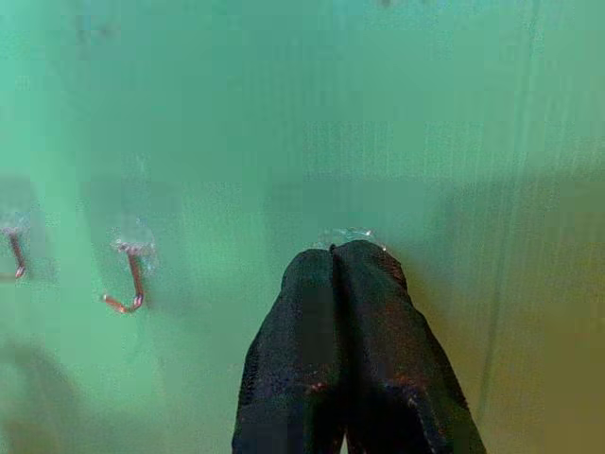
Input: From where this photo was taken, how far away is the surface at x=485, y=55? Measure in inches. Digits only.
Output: 3.1
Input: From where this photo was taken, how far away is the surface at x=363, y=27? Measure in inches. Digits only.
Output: 3.4
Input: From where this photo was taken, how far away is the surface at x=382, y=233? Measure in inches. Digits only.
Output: 3.9
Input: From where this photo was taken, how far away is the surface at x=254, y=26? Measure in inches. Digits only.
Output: 3.8
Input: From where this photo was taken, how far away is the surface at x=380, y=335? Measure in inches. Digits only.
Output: 2.5
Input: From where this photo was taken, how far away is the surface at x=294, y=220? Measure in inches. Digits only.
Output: 4.3
